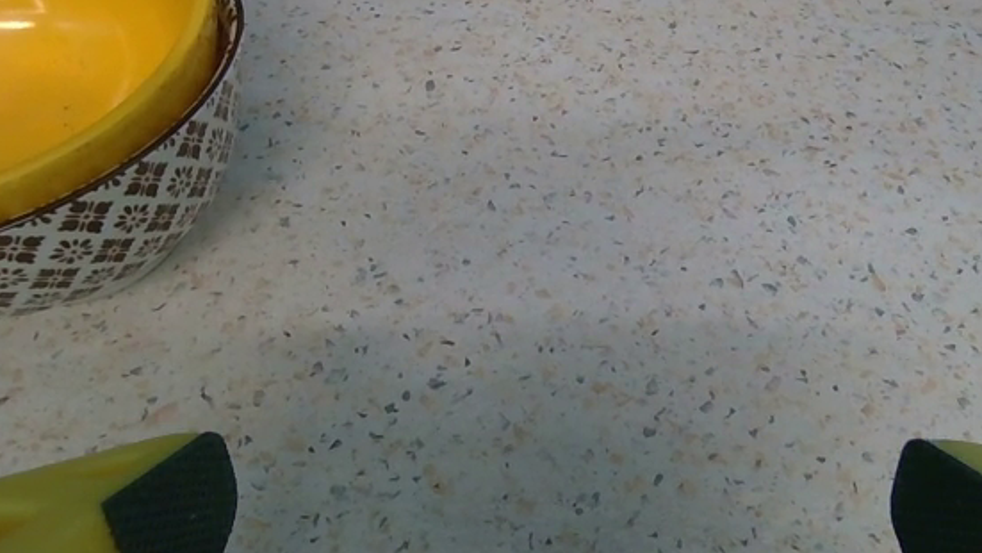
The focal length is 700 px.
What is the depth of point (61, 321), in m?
0.18
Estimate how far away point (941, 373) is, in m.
0.18
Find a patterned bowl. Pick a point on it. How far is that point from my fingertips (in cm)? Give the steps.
Where the fingertips would meet: at (563, 475), depth ≈ 9.3 cm
Patterned bowl: at (84, 247), depth ≈ 14.0 cm
Ahead = object depth - fingertip depth = 14.0 - 9.3 = 4.7 cm
Right of the fingertips ≈ -9.7 cm
Down from the fingertips ≈ -2.9 cm
Straight-line distance = √(ahead² + right² + down²) = √(4.7² + (-9.7)² + (-2.9)²) = 11.2 cm
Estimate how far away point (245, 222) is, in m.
0.20
